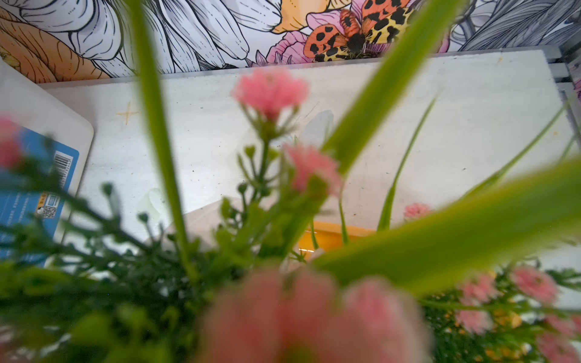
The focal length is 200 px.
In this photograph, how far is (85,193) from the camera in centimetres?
27.1

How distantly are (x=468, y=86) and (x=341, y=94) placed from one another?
17.2 centimetres

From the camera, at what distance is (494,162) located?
0.250m

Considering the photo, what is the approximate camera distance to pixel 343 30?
0.281 meters

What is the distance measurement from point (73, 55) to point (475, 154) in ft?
1.898

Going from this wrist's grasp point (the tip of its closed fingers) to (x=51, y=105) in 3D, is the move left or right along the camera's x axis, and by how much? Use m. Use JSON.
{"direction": "left", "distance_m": 0.268}

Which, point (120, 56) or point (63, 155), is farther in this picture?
point (120, 56)

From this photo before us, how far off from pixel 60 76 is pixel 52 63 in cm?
2.4

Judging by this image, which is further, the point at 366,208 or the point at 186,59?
the point at 186,59

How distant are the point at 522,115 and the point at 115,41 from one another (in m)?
0.560

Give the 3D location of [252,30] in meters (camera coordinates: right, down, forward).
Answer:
(-0.045, -0.204, 0.280)

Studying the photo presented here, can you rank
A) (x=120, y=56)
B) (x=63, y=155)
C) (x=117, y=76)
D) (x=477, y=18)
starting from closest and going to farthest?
(x=63, y=155) < (x=477, y=18) < (x=120, y=56) < (x=117, y=76)

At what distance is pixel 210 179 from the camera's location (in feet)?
0.883

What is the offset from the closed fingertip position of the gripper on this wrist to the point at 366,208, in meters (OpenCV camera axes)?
(0.098, -0.028, 0.152)

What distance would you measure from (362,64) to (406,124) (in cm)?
10.6

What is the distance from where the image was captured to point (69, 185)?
25.2cm

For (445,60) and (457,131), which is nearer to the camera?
(457,131)

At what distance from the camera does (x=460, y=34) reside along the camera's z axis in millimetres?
288

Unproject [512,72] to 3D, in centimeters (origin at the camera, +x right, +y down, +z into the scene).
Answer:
(31.0, -15.0, 27.8)

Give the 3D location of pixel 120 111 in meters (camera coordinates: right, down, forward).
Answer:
(-0.246, -0.109, 0.303)

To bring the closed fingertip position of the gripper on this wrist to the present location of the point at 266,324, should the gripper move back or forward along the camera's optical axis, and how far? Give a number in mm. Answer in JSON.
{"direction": "back", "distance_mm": 38}

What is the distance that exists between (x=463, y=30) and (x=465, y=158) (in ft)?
0.571

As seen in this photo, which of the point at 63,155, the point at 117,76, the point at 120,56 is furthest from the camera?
the point at 117,76

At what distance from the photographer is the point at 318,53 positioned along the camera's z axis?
313 mm

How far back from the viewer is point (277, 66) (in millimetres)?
334

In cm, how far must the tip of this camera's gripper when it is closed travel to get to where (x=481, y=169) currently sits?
29.5

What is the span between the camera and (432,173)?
9.92 inches
